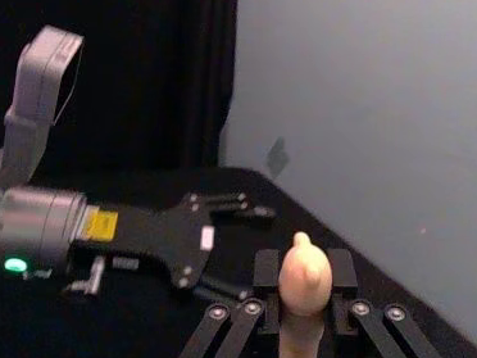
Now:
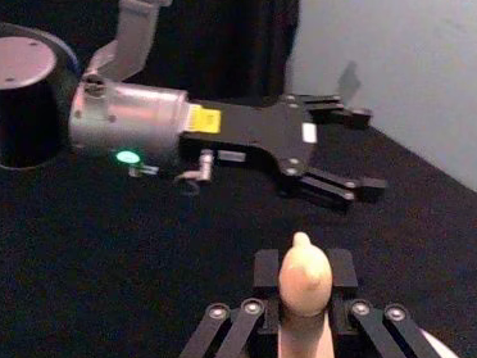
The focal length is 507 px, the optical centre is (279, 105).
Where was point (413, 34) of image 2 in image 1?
[336, 116]
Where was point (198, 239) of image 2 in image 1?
[100, 336]
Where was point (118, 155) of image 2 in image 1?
[6, 263]
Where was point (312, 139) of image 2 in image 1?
[209, 245]
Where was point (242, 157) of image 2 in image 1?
[136, 264]
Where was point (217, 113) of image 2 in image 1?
[114, 217]
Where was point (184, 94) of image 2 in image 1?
[80, 197]
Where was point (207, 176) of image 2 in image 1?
[95, 288]
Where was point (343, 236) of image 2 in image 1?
hidden
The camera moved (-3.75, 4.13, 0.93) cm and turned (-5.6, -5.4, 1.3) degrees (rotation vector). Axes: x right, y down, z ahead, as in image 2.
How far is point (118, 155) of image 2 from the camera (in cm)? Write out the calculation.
Match in image 1: (6, 263)
Lens distortion: small
With the camera's turn undone = (6, 263) rotated by (5.6, 5.4, -1.3) degrees = (73, 210)
Disparity in y = 210 - 155 = 55 px
Pixels from centre = 210 - 105 = 105 px
Depth = (focal length · move down - pixels from centre · move ahead) / disparity = (507 · 4.13 - 105 · 0.93) / 55 = (2093.91 - 97.65) / 55 = 1996.26 / 55 = 36.3 cm
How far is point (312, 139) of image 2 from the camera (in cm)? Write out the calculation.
Match in image 1: (209, 245)
Lens distortion: small
With the camera's turn undone = (209, 245) rotated by (5.6, 5.4, -1.3) degrees = (261, 193)
Disparity in y = 193 - 139 = 54 px
Pixels from centre = 193 - 105 = 88 px
Depth = (focal length · move down - pixels from centre · move ahead) / disparity = (507 · 4.13 - 88 · 0.93) / 54 = (2093.91 - 81.84) / 54 = 2012.07 / 54 = 37.3 cm
